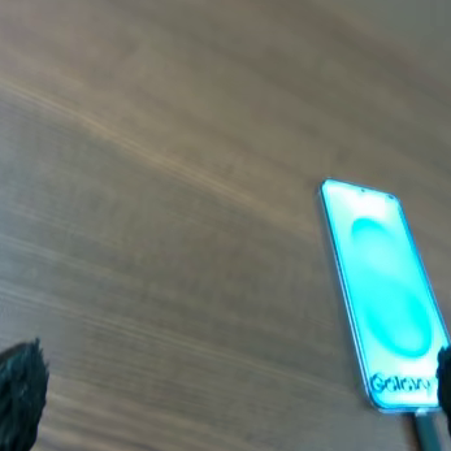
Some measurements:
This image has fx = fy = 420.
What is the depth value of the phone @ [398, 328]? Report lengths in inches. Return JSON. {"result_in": 9.5}
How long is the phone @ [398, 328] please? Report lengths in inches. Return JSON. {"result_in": 5.8}
